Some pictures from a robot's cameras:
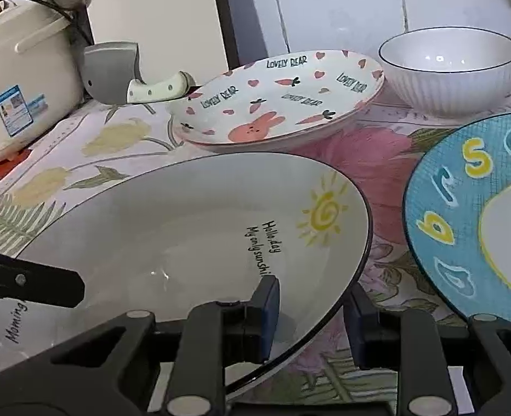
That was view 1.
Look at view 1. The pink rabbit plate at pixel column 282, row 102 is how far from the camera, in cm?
Maybe 40.1 cm.

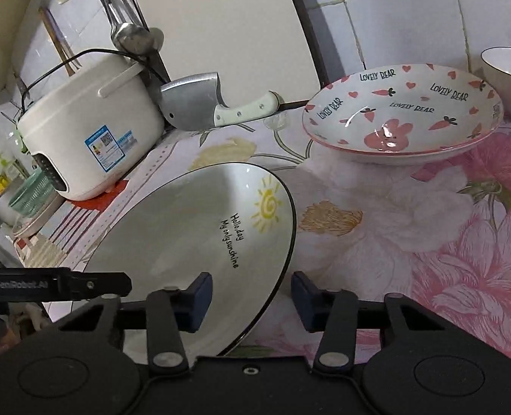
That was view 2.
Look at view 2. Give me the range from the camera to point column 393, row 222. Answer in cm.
That's 17.3 cm.

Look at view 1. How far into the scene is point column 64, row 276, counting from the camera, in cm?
Its depth is about 18.0 cm.

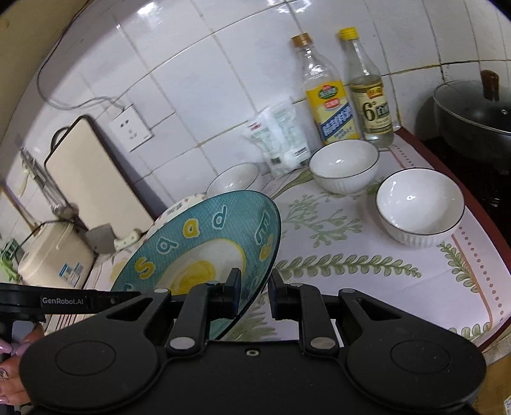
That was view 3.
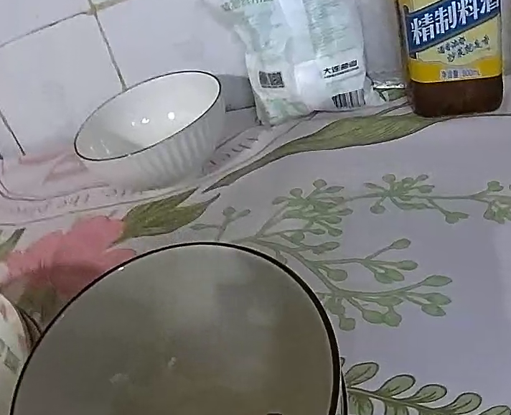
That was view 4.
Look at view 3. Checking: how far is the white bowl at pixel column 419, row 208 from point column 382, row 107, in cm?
Around 21.9 cm, point to point.

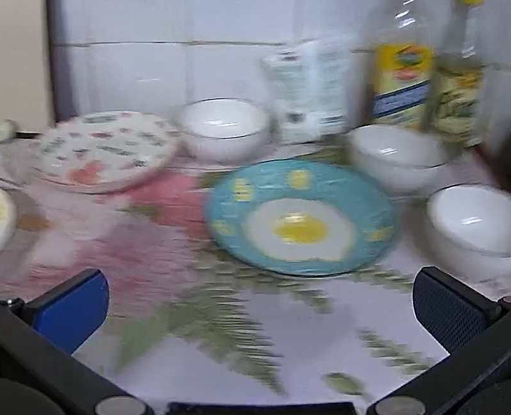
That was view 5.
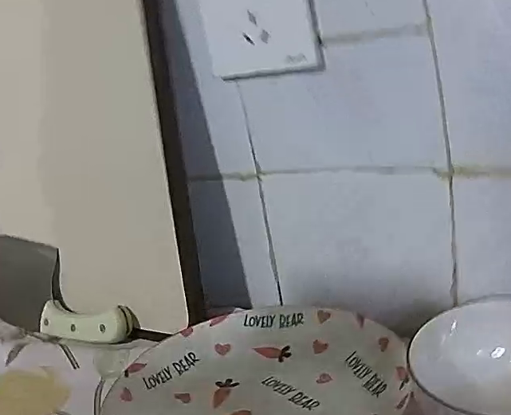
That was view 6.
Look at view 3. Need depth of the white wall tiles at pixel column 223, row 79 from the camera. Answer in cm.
Somewhere near 40.9 cm.

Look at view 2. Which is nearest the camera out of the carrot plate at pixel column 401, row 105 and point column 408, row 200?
Point column 408, row 200 is nearer.

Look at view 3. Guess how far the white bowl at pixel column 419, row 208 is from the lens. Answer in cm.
Somewhere near 26.8 cm.

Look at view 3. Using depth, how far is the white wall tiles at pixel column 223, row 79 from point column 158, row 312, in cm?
Roughly 45.8 cm.

